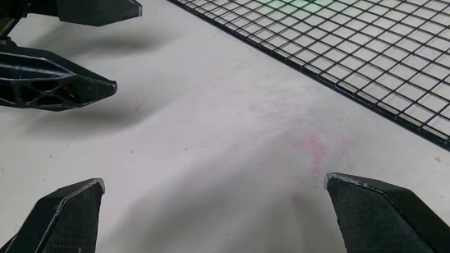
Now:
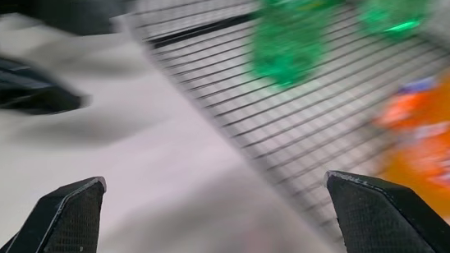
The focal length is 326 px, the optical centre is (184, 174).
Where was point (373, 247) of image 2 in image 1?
on the gripper
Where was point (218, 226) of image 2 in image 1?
[273, 140]
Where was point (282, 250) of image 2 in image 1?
[353, 150]
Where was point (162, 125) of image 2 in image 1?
[187, 59]
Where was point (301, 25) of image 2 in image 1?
out of view
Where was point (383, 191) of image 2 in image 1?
on the gripper
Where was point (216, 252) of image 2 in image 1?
[277, 165]
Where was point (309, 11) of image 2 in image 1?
out of view
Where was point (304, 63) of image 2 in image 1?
out of view
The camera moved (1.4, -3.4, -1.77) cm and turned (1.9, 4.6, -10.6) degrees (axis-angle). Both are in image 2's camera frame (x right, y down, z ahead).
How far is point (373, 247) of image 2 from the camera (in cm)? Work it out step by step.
In image 1: it moves with the camera, so can't triangulate
Depth ~ 7.9 cm
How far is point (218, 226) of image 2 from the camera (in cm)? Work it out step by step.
In image 1: (273, 140)
Lens distortion: small
With the camera's turn undone = (273, 140) rotated by (-1.9, -4.6, 10.6) degrees = (249, 166)
Disparity in y = 166 - 226 = -60 px
Pixels from centre = 166 - 174 = -8 px
Depth = (focal length * move down - pixels from centre * move ahead) / disparity = (326 * (-3.4) - (-8) * (-1.77)) / (-60) = (-1108.4 - 14.16) / (-60) = -1122.56 / (-60) = 18.7 cm
